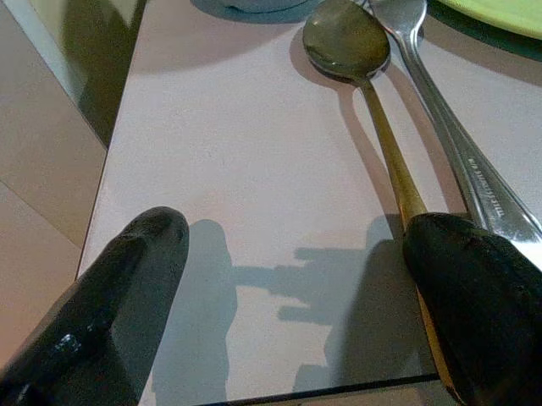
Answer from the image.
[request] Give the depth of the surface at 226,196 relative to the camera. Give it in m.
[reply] 0.120 meters
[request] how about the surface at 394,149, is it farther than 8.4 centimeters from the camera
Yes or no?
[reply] yes
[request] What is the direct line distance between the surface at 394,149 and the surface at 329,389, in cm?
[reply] 7.5 centimeters
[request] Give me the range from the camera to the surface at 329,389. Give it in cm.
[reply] 8.6 centimeters
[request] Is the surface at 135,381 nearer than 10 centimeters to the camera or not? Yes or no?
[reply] yes
